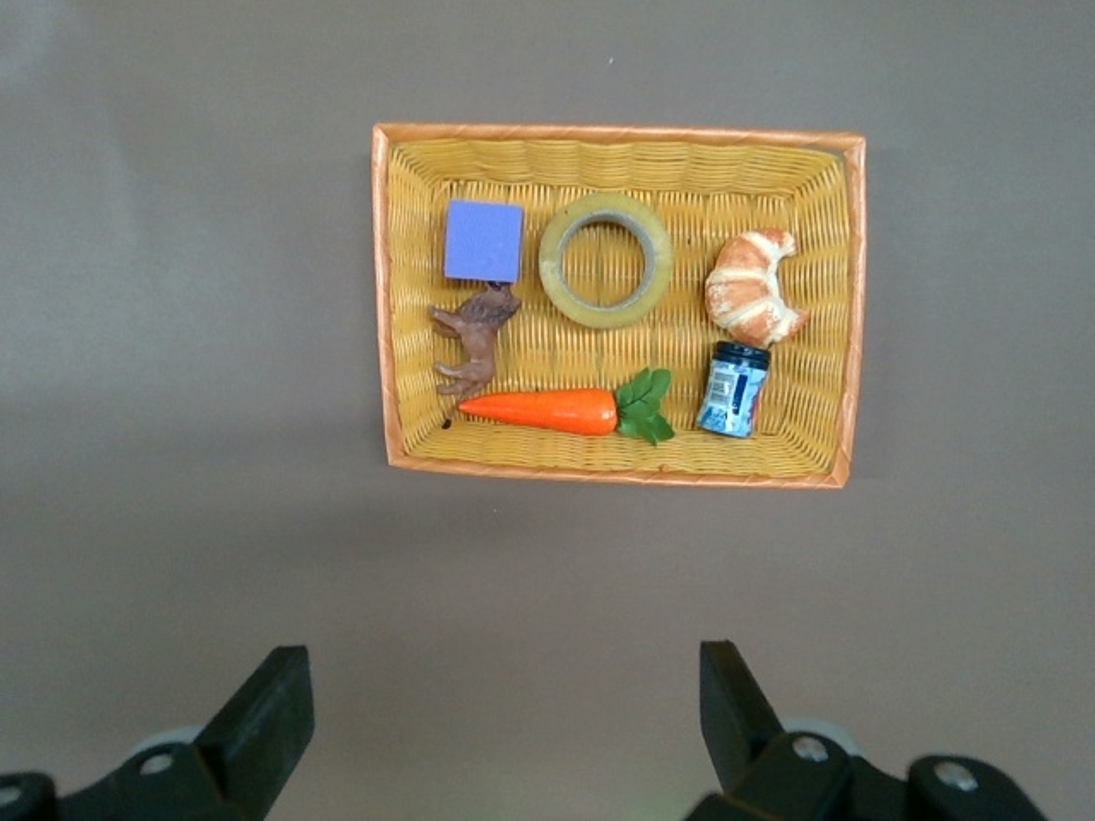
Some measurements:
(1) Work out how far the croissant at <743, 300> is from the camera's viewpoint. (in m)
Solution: 0.549
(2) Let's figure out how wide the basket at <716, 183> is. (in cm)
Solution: 39.2
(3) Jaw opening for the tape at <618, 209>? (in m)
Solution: 0.111
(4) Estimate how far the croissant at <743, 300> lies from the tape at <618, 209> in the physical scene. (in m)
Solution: 0.128
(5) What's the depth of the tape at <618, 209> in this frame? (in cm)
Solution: 54.6
